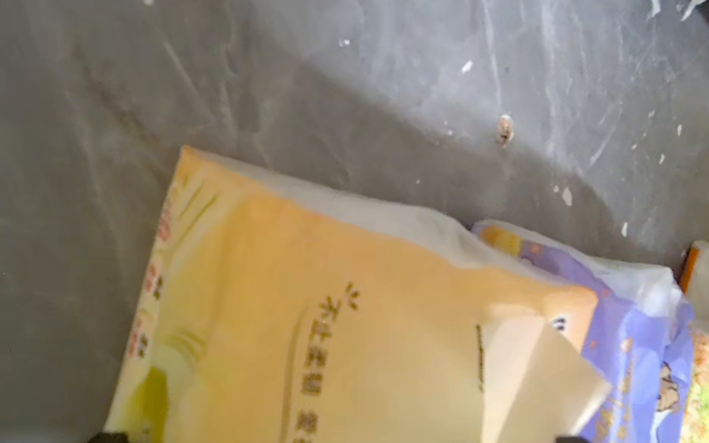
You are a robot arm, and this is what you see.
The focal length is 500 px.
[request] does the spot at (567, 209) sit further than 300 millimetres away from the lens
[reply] no
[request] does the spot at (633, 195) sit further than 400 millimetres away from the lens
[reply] no
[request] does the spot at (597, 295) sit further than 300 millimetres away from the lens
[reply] no
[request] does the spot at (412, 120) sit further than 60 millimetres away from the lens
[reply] yes
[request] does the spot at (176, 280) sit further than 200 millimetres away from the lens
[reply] no
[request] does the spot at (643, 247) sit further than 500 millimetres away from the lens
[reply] no
